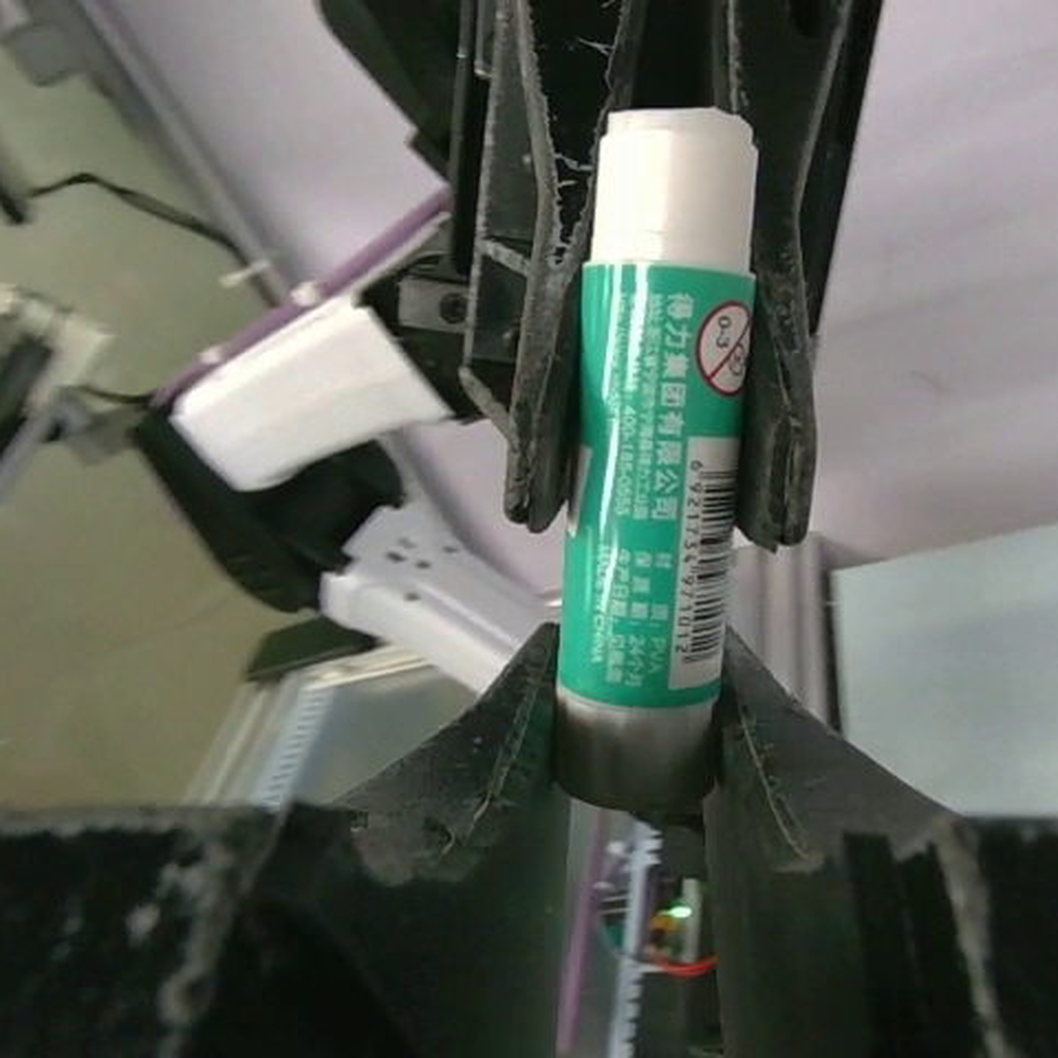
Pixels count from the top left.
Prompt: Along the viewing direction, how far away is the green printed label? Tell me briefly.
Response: 9.6 cm or so.

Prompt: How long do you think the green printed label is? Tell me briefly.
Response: It's 4.6 cm long.

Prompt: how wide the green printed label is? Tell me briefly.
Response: 1.7 cm, roughly.

